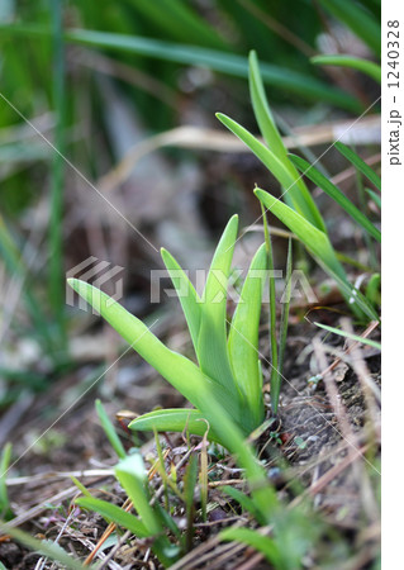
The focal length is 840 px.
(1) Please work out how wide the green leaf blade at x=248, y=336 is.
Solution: 1.2 cm
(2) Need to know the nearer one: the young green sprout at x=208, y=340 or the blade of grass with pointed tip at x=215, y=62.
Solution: the young green sprout
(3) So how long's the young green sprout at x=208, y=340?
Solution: 9.5 cm
